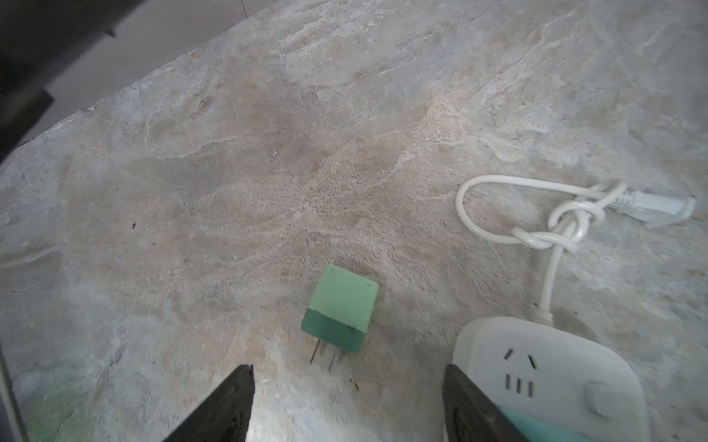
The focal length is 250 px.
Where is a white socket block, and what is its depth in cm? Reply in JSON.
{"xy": [544, 375], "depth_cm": 14.7}
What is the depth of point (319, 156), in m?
0.23
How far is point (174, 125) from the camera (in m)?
0.25
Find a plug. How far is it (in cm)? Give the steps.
Position in the image: (339, 308)
Opposite edges: (312, 296), (369, 320)
Apparent size = √((369 - 312)² + (320 - 296)²) = 62 px
Actual size ≈ 4.0 cm
Depth = focal length · actual size / apparent size = 250 · 4.0 / 62 = 16.1 cm
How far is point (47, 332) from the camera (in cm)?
18.8
